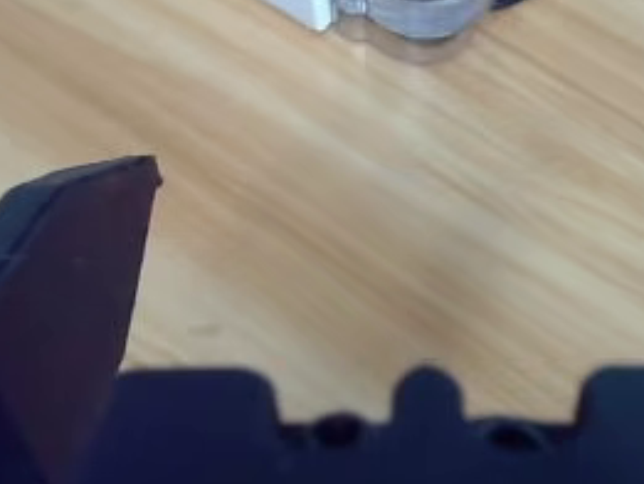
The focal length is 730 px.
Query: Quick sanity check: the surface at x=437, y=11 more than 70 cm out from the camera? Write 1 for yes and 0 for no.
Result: 0
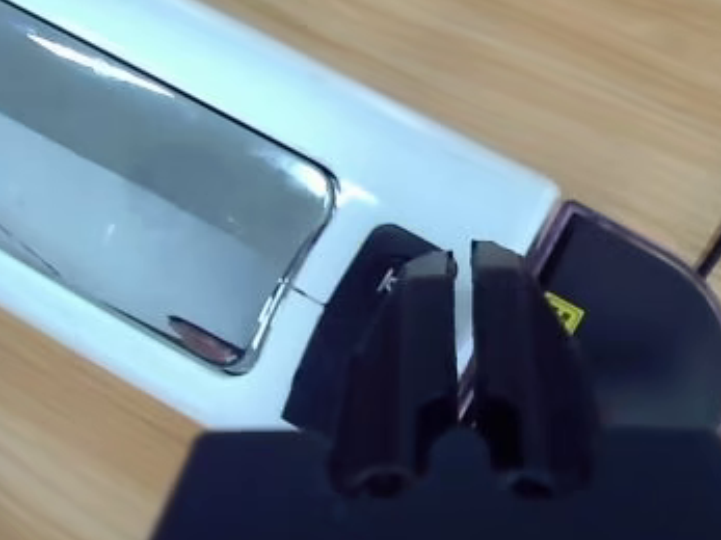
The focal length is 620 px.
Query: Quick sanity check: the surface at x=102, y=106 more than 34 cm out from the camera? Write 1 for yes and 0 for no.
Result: 0
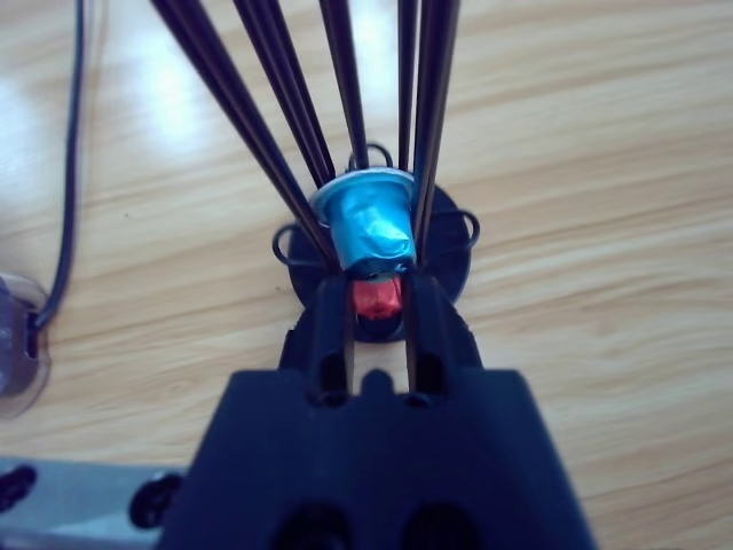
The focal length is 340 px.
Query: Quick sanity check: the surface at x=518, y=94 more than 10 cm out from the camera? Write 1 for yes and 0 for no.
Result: 1
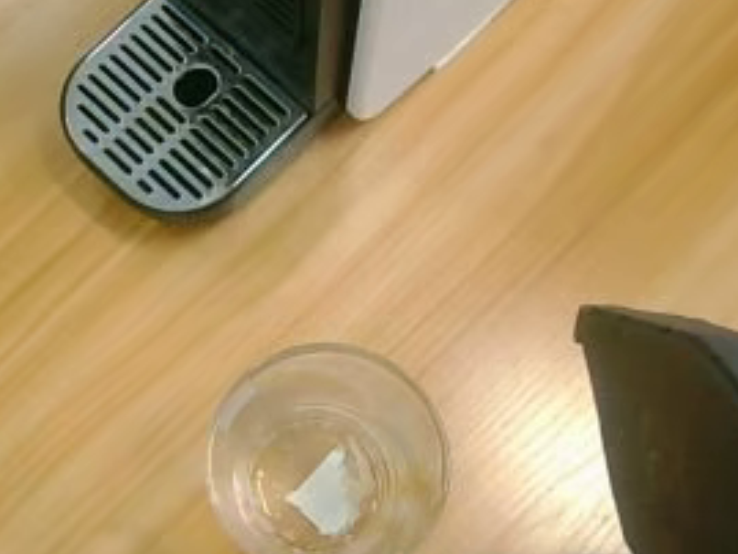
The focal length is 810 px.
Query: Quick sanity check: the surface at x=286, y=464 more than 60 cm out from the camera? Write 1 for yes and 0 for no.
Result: 0
